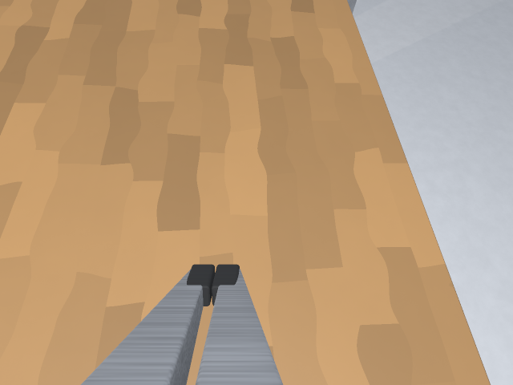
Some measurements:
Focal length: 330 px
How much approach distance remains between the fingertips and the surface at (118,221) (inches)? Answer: 5.0
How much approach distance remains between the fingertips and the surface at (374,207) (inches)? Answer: 6.0
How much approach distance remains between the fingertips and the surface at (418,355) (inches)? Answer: 2.6
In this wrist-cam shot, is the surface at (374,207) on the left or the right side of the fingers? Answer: right
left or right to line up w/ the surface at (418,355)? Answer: right
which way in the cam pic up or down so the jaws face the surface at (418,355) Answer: down
